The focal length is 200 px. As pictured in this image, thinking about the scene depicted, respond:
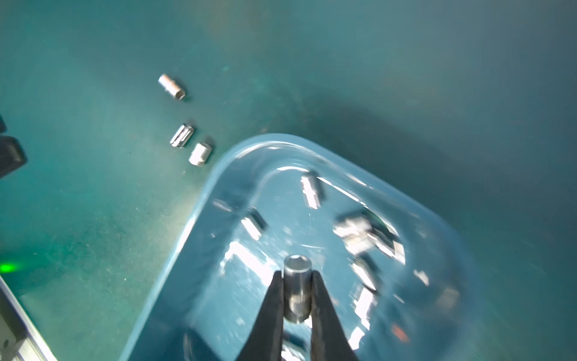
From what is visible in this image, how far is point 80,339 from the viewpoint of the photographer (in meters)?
0.228

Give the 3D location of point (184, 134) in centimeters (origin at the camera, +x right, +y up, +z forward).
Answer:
(-10.3, 3.8, 20.3)

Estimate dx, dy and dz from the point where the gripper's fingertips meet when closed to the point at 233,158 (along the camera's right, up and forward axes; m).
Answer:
(-0.035, 0.060, 0.033)

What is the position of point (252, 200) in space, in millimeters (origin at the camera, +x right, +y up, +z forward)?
(-33, -23, 190)

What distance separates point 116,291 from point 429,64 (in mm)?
373

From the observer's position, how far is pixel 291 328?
0.179m

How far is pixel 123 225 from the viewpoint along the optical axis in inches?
8.68

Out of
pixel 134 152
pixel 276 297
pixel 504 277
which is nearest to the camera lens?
pixel 276 297

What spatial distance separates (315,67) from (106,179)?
0.824ft

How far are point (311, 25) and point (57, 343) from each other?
0.428 meters

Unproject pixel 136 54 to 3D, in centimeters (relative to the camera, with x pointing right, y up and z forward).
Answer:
(-16.6, 12.3, 22.2)

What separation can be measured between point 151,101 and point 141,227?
12.6 cm

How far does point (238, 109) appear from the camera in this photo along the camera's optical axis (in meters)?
0.199

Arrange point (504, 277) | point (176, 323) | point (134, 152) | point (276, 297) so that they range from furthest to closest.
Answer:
1. point (134, 152)
2. point (176, 323)
3. point (504, 277)
4. point (276, 297)

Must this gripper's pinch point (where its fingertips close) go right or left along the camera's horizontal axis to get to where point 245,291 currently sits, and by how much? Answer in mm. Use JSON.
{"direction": "left", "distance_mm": 40}

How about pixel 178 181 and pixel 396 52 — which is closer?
pixel 396 52

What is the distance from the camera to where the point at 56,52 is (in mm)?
244

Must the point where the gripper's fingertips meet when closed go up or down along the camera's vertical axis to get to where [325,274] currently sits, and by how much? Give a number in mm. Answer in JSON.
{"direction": "down", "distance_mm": 31}

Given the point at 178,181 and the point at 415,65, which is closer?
the point at 415,65

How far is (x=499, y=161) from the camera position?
0.158 meters

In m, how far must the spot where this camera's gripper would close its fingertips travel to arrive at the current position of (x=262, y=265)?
0.100

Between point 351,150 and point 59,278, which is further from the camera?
point 59,278

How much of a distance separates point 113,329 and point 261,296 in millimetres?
177

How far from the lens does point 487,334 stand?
157 mm

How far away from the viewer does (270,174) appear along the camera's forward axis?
0.186 m

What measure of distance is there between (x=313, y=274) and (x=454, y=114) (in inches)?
6.68

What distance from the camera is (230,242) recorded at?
19.3 centimetres
